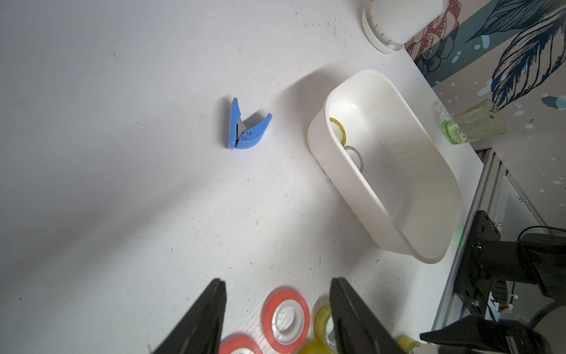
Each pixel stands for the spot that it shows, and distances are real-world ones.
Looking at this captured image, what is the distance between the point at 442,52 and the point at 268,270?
64.2 centimetres

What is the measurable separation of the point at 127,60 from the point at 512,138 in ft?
2.676

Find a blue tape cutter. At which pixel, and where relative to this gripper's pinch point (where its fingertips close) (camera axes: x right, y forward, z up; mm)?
(244,129), offset (-42, 143, 99)

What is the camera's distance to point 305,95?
317 millimetres

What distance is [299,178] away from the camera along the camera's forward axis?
0.275m

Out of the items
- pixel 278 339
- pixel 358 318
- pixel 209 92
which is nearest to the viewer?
pixel 358 318

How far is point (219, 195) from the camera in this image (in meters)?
0.227

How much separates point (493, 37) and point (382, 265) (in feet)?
1.751

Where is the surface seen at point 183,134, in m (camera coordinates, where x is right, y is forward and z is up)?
(-0.110, 0.228, 0.041)

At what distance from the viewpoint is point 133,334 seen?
6.71 inches

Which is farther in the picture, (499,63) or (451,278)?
(499,63)

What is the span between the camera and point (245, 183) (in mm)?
242

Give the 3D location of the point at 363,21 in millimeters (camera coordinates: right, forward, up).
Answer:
(179, 425, 304)

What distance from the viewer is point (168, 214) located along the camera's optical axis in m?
0.203

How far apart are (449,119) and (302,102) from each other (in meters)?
0.420

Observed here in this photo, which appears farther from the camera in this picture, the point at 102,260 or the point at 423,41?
the point at 423,41

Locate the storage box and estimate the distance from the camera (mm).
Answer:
(398,171), 352 mm

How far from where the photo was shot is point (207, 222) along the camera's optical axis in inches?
8.48

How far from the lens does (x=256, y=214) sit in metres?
0.239
